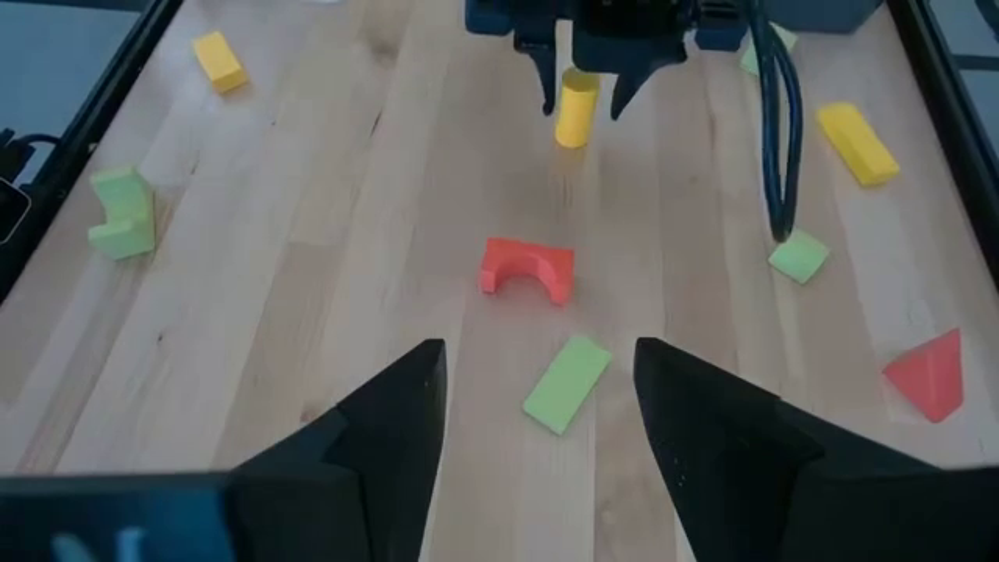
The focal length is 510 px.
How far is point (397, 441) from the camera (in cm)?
7.0
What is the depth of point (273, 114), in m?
0.442
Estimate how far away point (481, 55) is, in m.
0.474
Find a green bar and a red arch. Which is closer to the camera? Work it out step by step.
Green bar: at (565, 383), depth ≈ 32.5 cm
Red arch: at (525, 267), depth ≈ 36.0 cm
Compare the depths: 32.5 < 36.0
Answer: green bar
